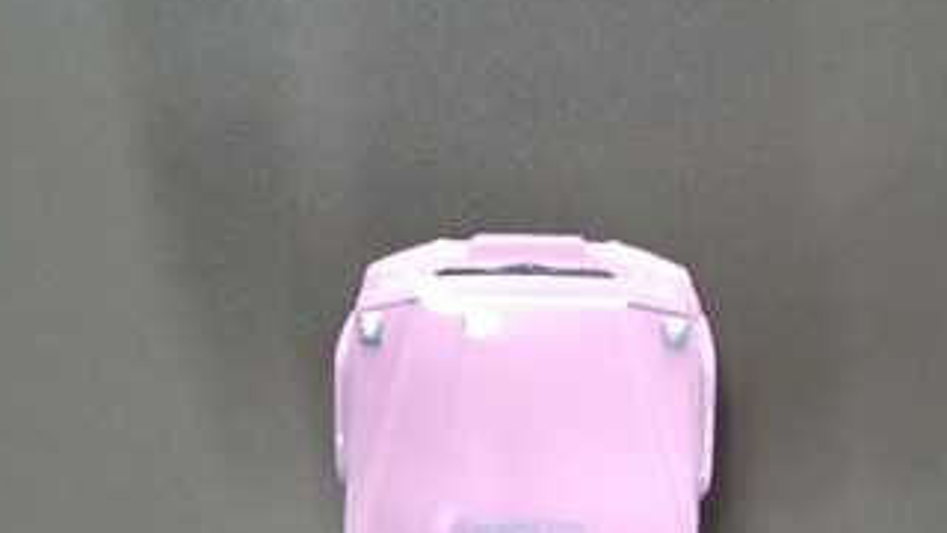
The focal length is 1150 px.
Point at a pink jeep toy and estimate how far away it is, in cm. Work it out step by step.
Location: (525, 377)
Opposite edges: (340, 465), (710, 468)
Apparent size = √((710 - 340)² + (468 - 465)²) = 370 px
True size ≈ 4.5 cm
Depth = focal length × true size / apparent size = 1150 × 4.5 / 370 = 14.0 cm
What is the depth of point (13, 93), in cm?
15.7
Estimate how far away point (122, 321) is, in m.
0.163
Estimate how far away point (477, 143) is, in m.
0.160
